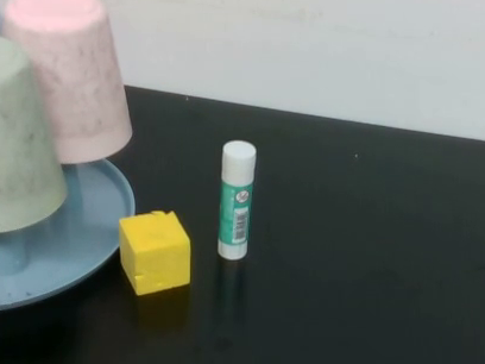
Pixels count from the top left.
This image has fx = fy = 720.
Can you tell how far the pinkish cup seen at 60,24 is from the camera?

Roughly 33.0 cm.

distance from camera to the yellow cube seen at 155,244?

Roughly 36.8 cm.

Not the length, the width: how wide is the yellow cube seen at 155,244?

Roughly 3.7 cm.

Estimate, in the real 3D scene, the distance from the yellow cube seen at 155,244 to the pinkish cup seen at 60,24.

Roughly 11.2 cm.

